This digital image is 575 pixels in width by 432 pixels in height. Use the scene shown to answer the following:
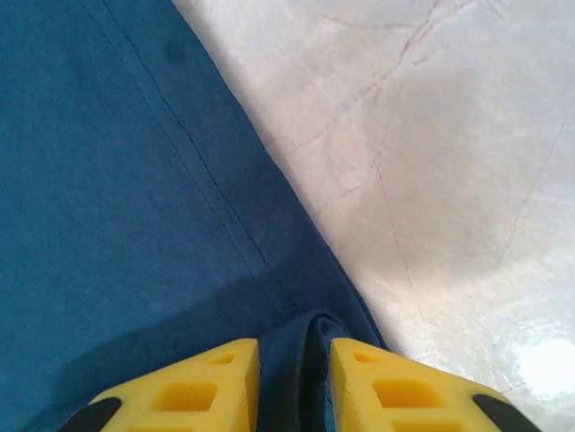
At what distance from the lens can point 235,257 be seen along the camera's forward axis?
0.120 metres

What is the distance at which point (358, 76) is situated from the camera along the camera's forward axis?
95 mm

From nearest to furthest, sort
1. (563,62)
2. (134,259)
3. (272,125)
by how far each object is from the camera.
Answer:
1. (563,62)
2. (272,125)
3. (134,259)

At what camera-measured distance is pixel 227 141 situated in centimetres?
11.0

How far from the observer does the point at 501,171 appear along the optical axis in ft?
0.299

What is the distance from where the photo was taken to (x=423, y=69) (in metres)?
0.091

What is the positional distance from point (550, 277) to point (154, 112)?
121 mm

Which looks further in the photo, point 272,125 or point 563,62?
point 272,125

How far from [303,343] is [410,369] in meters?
0.032

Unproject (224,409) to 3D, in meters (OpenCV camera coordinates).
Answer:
(-0.010, 0.032, 0.061)

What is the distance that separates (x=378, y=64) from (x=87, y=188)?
105 millimetres

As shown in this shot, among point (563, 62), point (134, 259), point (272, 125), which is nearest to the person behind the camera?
point (563, 62)

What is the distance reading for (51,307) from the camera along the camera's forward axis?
151 mm

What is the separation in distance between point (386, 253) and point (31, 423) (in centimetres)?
18.7

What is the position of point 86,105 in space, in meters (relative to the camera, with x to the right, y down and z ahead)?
(-0.067, -0.037, 0.122)

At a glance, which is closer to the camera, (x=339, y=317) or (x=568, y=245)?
(x=568, y=245)

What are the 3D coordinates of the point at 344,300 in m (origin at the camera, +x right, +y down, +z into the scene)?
(0.017, 0.025, 0.111)

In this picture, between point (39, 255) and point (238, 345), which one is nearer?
point (238, 345)

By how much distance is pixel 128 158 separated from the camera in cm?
12.2

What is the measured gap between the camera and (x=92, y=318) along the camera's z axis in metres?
0.146

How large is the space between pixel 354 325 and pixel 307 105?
66 mm

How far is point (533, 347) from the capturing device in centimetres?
9.9
